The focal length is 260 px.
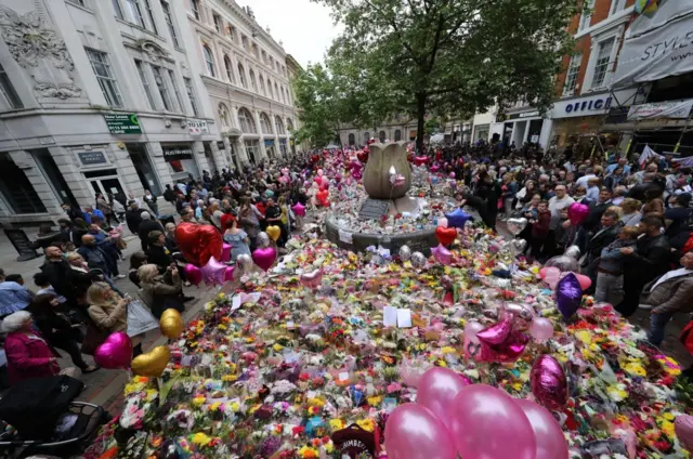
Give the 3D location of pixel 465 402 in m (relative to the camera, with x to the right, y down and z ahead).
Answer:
(0.71, 1.03, 1.58)

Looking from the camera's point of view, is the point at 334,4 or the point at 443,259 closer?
the point at 443,259

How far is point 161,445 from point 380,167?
6.03 metres

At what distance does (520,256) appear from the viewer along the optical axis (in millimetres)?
5199

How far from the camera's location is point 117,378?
360cm

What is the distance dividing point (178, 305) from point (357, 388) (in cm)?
289

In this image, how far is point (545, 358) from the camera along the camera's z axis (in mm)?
2164

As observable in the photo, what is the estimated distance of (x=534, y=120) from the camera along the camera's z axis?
780 inches

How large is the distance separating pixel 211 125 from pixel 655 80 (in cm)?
2466

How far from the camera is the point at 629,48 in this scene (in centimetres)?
1148

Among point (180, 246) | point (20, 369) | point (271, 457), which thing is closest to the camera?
point (271, 457)

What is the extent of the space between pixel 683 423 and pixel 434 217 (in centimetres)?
484

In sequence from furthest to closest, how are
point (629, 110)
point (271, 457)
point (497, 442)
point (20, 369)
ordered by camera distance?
point (629, 110) → point (20, 369) → point (271, 457) → point (497, 442)

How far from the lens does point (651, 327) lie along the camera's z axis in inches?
130

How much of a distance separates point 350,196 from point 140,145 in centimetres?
1251

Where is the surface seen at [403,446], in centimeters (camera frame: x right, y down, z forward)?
(33, 127, 154)

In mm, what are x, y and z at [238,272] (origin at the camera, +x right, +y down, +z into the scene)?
(-1895, 752, 4625)

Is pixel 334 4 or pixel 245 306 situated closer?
pixel 245 306

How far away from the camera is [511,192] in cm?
846

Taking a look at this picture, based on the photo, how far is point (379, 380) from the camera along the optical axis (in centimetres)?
273

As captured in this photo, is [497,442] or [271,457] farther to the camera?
[271,457]

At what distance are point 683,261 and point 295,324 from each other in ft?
14.8

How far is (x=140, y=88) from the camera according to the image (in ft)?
44.6
